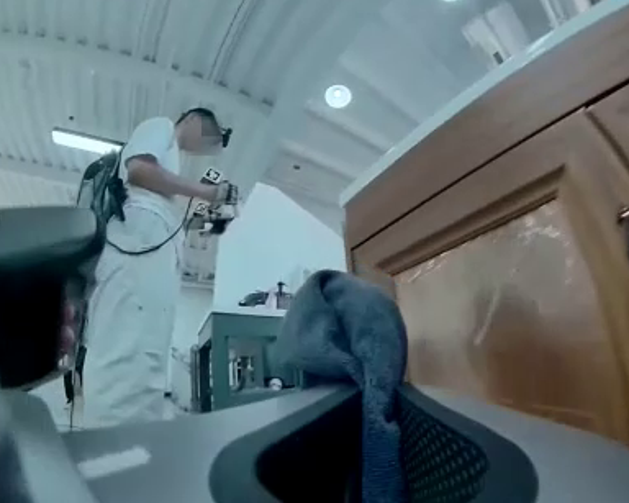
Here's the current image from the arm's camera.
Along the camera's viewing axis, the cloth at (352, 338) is 4 in out.
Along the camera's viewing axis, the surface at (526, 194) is 5 in out.
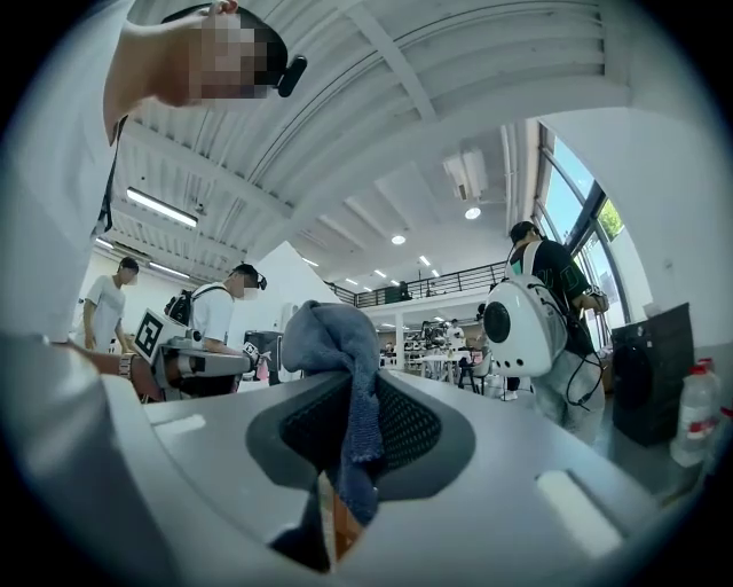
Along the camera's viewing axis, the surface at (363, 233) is 315 in out.
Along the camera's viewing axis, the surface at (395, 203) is 238 in out.
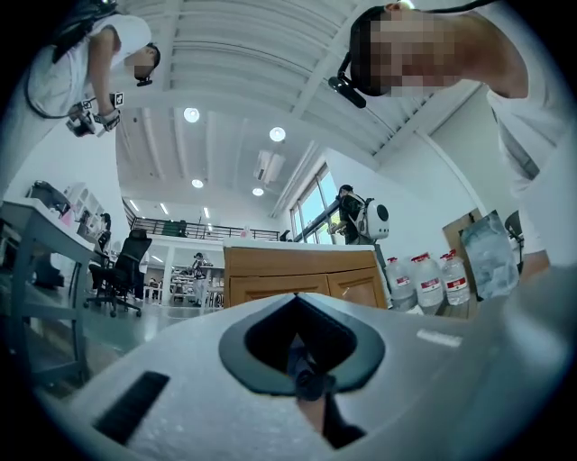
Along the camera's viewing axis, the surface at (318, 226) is 187 in out.
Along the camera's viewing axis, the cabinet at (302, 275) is 15 in out.
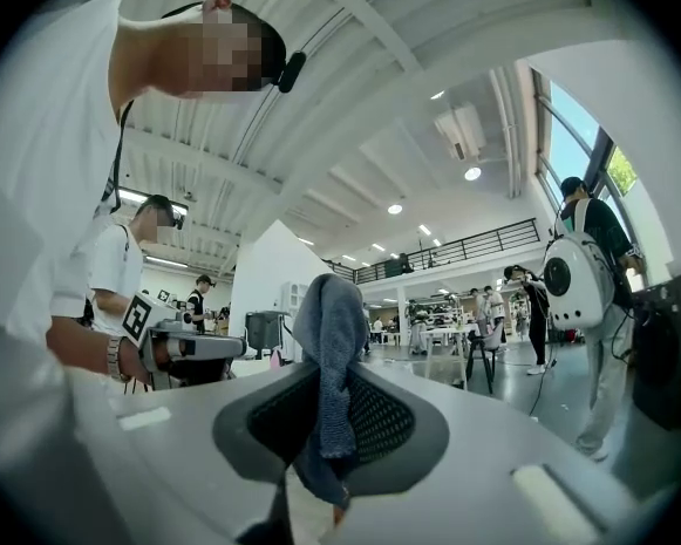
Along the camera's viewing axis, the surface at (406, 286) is 271 in out.
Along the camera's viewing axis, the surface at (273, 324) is 108 in out.
